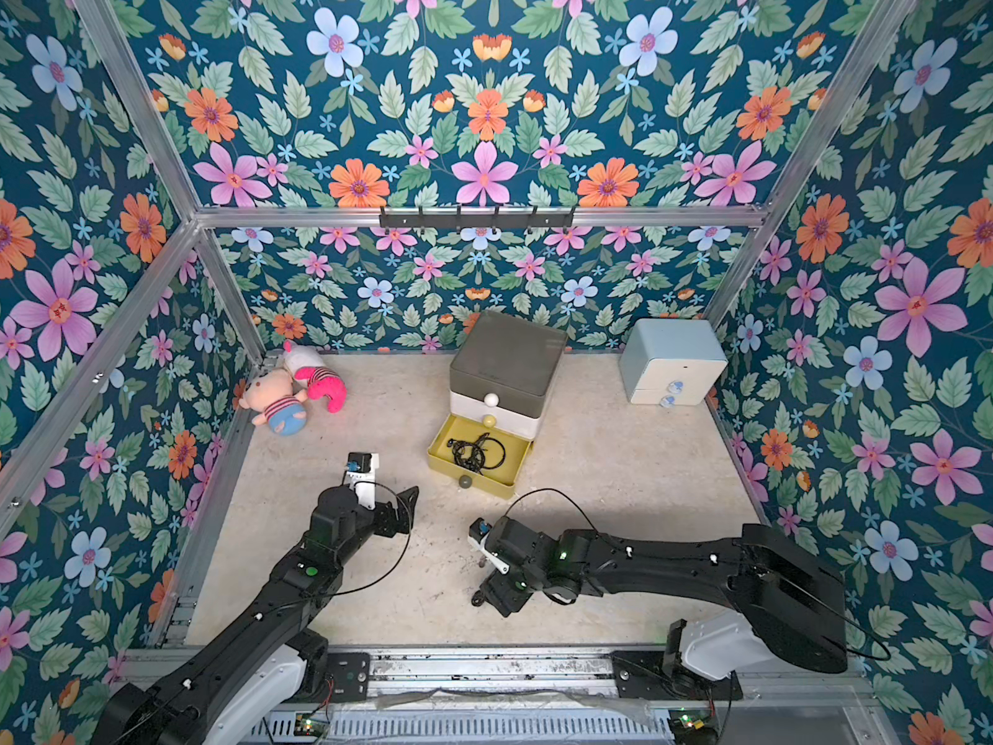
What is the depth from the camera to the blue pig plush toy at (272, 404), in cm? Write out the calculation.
Physical size ≈ 12.5 cm
Edge pixels: (251, 422), (294, 386)
Size in the image = sqrt((294 - 251)^2 + (422 - 386)^2) = 56 px
Focal length ≈ 450 px
Distance = focal length * physical size / size in the image = 450 * 12.5 / 56 = 100.4 cm
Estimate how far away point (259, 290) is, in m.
1.112
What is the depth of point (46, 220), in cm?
63.6
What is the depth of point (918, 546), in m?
0.675
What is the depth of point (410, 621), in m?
0.812
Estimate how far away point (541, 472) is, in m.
1.001
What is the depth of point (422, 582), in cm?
86.5
